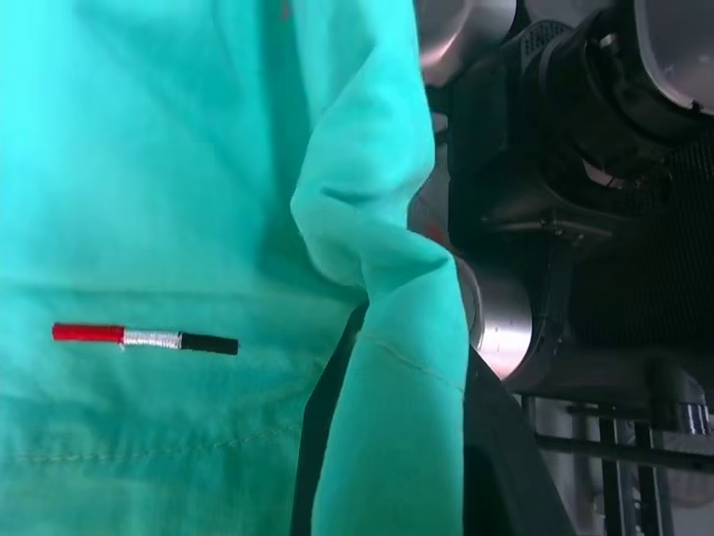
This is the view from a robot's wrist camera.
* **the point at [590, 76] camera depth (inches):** 7
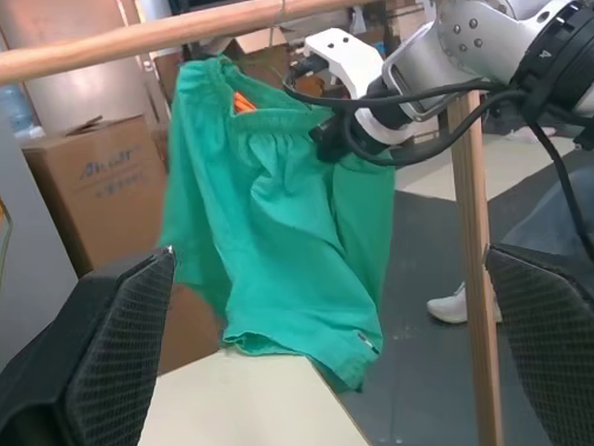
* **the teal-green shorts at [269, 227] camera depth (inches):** 18
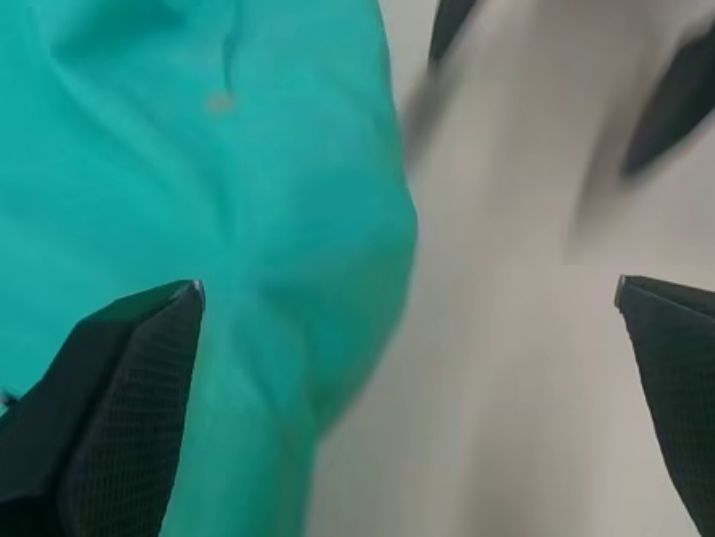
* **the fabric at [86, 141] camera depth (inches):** 7
